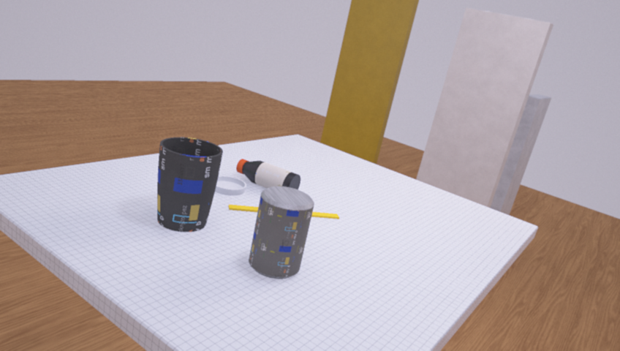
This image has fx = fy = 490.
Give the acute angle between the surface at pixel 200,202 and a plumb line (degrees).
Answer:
5
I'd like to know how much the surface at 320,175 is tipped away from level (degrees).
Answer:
0
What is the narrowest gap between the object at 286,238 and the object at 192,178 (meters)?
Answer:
0.094
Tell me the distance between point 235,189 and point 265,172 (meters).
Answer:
0.068
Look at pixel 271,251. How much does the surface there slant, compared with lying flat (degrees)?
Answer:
90
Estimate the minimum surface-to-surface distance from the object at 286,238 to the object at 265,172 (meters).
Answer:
0.224
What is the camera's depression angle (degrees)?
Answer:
18
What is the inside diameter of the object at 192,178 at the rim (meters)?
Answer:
0.086
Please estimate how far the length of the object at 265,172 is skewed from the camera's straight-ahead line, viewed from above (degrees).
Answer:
67
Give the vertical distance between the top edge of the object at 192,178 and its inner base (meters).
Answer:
0.120
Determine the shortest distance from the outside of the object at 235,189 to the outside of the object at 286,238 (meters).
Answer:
0.212
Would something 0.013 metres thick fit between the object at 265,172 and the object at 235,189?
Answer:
Yes
